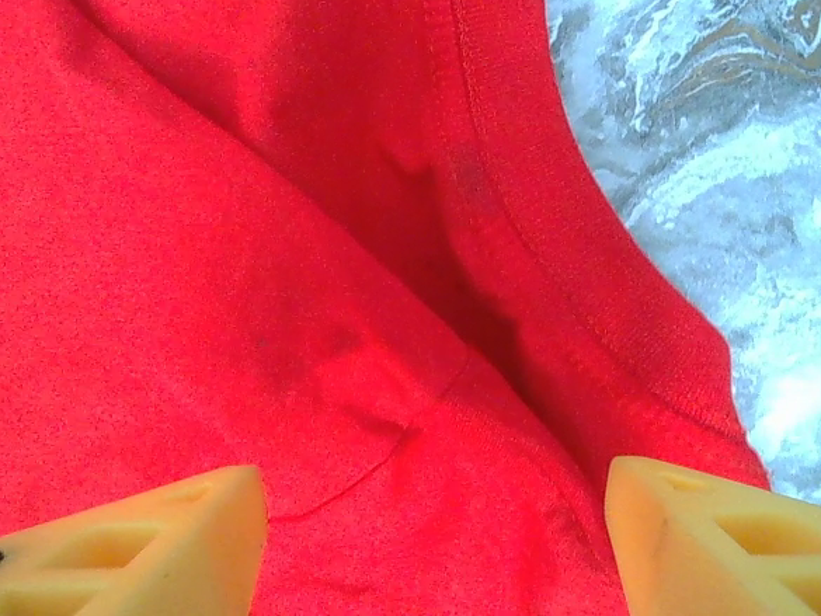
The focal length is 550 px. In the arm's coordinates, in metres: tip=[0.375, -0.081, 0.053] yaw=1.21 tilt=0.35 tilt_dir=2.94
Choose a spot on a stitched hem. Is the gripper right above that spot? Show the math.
Stitched hem: at (539, 223)
Where the gripper would land: (439, 437)
Error right in the image ≈ 0.021 m
Error up in the image ≈ 0.044 m
Image right, in the arm's axes = (cos(yaw), sin(yaw)) = (cos(1.21), sin(1.21)) = (0.353, 0.936)
Image up, in the arm's axes = (-sin(yaw), cos(yaw)) = (-0.936, 0.353)
Move = error right * image right + error up * image up = 0.021 * (0.353, 0.936) + 0.044 * (-0.936, 0.353) = (-0.034, 0.035) m
New position = tip + move = (0.375, -0.081) + (-0.034, 0.035) = (0.341, -0.046) m
Length of the move = sqrt((-0.034)^2 + 0.035^2) = 0.049 m
Lined up (within 0.02 m)? 0.049 >= 0.02, so no
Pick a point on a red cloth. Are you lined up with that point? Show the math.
Red cloth: at (258, 251)
Where the gripper would land: (439, 437)
Error right in the image ≈ -0.036 m
Error up in the image ≈ 0.040 m
Image right, in the arm's axes = (cos(yaw), sin(yaw)) = (cos(1.21), sin(1.21)) = (0.353, 0.936)
Image up, in the arm's axes = (-sin(yaw), cos(yaw)) = (-0.936, 0.353)
Move = error right * image right + error up * image up = -0.036 * (0.353, 0.936) + 0.040 * (-0.936, 0.353) = (-0.050, -0.020) m
New position = tip + move = (0.375, -0.081) + (-0.050, -0.020) = (0.325, -0.101) m
Length of the move = sqrt((-0.050)^2 + (-0.020)^2) = 0.054 m
Lined up (within 0.02 m)? 0.054 >= 0.02, so no
